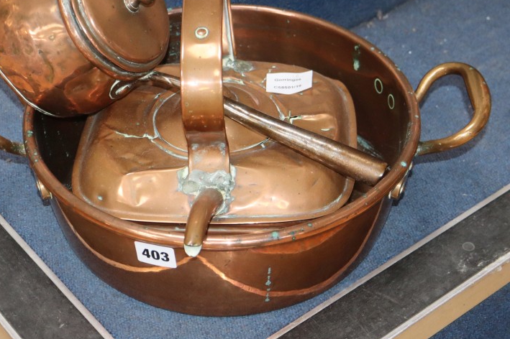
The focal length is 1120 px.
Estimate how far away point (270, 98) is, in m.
1.083
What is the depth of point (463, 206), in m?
1.177
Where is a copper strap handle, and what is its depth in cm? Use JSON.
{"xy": [204, 90], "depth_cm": 88.9}
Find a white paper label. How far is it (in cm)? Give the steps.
Pixel: (288, 82)
Edge pixels: (266, 84), (311, 80)
Size in pixels = √((311 − 266)² + (84 − 80)²) = 45 px
Physical size ≈ 4.5 cm
Distance from the camera = focal length × physical size / size in pixels = 1120 × 4.5 / 45 = 112.0 cm
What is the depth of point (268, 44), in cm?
118.5
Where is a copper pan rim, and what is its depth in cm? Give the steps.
Pixel: (250, 238)
Edge pixels: (66, 206), (417, 131)
Size in pixels = √((417 − 66)² + (206 − 131)²) = 359 px
Physical size ≈ 30.5 cm
Distance from the camera = focal length × physical size / size in pixels = 1120 × 30.5 / 359 = 95.2 cm
